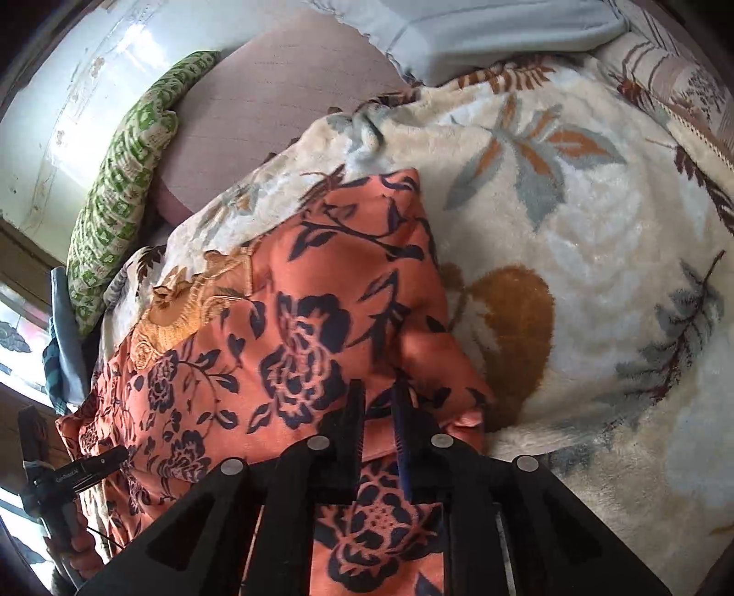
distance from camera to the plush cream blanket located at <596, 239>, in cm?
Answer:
12.7 centimetres
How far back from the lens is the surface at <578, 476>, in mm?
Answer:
88 millimetres
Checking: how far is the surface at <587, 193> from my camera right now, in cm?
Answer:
13.7 centimetres
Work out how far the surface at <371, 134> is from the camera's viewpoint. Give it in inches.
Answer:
9.0 inches
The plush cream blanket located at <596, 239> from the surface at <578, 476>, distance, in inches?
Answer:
5.3 inches
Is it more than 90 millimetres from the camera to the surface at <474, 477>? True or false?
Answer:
false
